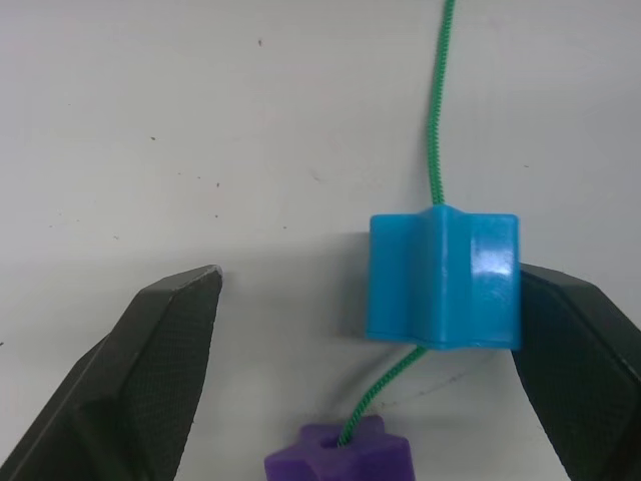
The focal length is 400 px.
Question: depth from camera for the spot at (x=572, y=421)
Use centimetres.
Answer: ~6.8 cm

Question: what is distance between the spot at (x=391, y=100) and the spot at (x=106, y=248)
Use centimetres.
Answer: ~9.1 cm

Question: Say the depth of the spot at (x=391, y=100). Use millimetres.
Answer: ~109 mm

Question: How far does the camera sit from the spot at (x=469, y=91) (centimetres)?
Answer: ~10.9 cm

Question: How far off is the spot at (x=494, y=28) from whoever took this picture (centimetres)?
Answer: ~10.9 cm

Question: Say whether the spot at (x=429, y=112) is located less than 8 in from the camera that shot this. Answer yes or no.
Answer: Yes

